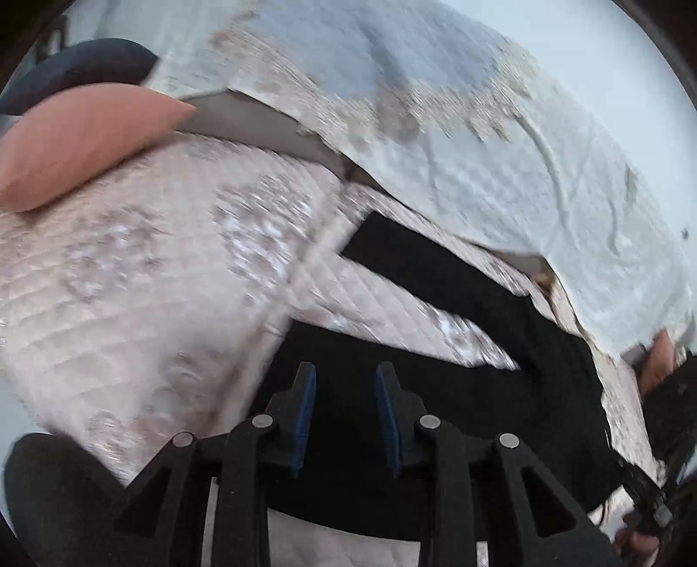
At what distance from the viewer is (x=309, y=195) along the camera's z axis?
1.437 feet

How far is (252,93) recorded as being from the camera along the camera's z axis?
1.348 feet

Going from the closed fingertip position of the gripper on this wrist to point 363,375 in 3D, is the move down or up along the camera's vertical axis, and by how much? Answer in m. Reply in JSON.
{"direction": "down", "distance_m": 0.028}

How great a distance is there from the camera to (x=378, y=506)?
0.469 ft

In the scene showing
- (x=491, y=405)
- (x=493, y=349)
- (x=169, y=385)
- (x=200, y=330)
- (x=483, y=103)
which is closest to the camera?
(x=169, y=385)

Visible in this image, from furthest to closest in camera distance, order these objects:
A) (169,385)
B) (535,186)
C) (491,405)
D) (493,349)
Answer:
(535,186) → (493,349) → (491,405) → (169,385)

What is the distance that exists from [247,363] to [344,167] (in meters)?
0.474

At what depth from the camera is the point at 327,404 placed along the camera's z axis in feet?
0.627

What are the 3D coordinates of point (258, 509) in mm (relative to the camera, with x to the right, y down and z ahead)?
(-19, 47, 44)

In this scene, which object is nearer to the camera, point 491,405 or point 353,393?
point 353,393

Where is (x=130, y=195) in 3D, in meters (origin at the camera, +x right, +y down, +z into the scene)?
(-0.286, -0.140, 0.254)

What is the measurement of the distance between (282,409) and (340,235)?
32.1cm

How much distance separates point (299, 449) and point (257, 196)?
14.56 inches

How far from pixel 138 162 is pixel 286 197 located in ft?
0.931

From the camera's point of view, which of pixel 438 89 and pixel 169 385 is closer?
pixel 169 385

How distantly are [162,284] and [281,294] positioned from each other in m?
0.124

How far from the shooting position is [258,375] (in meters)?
0.197

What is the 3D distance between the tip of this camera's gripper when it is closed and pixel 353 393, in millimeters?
82

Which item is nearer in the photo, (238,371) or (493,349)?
(238,371)

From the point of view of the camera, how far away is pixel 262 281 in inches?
10.87

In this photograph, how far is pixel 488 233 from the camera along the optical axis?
0.504 metres

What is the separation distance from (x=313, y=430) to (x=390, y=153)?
19.86 inches

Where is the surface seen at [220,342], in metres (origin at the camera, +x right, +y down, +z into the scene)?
(-0.105, 0.036, 0.208)

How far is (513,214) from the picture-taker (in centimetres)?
47.5

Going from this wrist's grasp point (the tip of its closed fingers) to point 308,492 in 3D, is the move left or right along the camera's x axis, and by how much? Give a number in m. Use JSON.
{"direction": "left", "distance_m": 0.022}

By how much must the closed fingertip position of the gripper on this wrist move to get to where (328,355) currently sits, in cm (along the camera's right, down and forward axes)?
(-1.2, 1.2, 9.1)

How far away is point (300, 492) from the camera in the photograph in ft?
0.454
